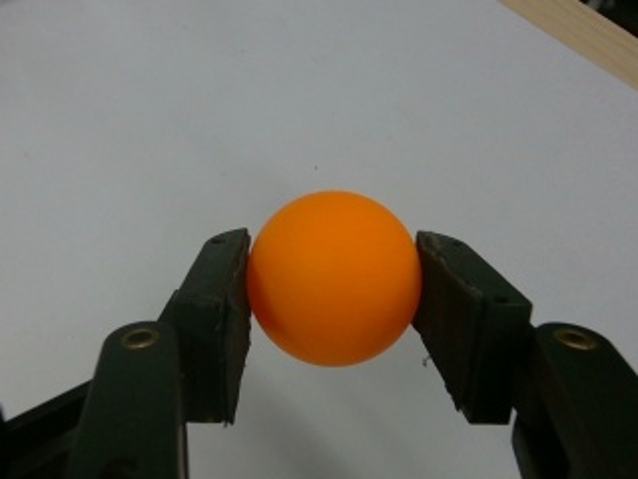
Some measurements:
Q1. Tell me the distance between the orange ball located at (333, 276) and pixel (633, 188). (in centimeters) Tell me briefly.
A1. The distance from the orange ball located at (333, 276) to pixel (633, 188) is 23.9 cm.

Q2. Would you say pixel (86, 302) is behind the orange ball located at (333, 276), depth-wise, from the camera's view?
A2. Yes

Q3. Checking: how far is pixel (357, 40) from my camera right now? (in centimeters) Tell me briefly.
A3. Relative to the camera, pixel (357, 40) sits at a depth of 26.5 cm.

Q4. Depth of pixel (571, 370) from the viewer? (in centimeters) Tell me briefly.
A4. From the viewpoint of this photo, pixel (571, 370) is 6.3 cm away.

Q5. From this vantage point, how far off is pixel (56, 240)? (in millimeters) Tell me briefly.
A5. Seen from the camera, pixel (56, 240) lies at a depth of 179 mm.

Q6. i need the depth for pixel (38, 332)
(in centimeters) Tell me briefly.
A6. Pixel (38, 332) has a depth from the camera of 16.2 cm.

